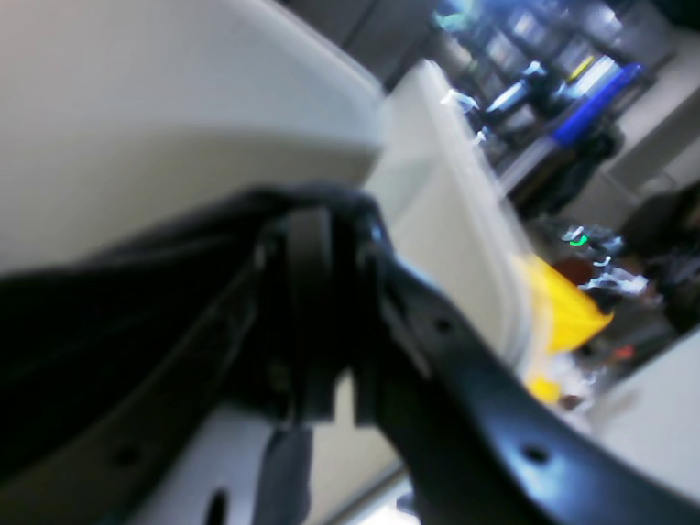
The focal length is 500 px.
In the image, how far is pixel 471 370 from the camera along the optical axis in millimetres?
72

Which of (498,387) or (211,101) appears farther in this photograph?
(211,101)

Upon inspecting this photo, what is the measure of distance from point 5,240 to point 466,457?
60.1 cm

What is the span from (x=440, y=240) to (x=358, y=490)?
21.6 centimetres

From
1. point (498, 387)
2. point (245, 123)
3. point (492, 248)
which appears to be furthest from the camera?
point (245, 123)

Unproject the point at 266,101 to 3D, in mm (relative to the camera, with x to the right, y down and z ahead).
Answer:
(-74, -140, 443)

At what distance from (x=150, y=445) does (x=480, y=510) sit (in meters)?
0.042

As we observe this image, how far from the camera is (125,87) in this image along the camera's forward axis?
441mm

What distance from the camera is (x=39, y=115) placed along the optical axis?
0.459 meters

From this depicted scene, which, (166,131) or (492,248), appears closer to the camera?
(492,248)

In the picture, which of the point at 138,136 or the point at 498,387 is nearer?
the point at 498,387

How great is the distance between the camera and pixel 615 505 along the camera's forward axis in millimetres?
51

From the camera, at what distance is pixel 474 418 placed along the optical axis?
0.063 meters

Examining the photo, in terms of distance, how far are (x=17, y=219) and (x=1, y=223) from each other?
0.78 inches

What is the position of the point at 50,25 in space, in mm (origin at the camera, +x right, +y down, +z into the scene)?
(-249, -197, 417)

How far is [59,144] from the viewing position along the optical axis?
1.550 ft

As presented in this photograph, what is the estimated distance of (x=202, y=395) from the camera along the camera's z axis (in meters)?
0.069

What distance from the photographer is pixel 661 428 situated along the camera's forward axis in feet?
3.961

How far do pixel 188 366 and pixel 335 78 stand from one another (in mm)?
398

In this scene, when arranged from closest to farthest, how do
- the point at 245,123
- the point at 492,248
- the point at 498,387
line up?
the point at 498,387
the point at 492,248
the point at 245,123

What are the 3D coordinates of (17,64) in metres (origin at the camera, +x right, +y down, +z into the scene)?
(-0.289, -0.172, 0.435)

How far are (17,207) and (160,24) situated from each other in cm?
25.1

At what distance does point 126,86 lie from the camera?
44.0cm
